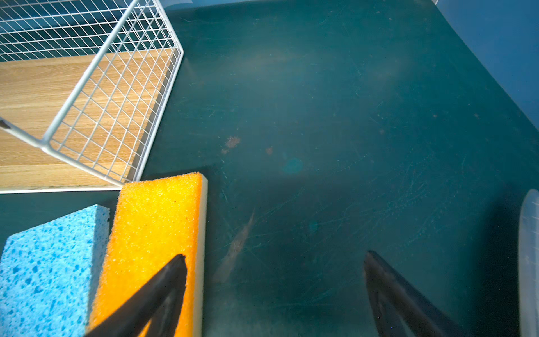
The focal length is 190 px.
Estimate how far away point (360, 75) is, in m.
0.235
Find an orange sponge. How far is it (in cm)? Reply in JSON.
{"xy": [154, 233], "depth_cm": 15.4}
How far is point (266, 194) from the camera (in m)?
0.177
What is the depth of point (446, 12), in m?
0.264
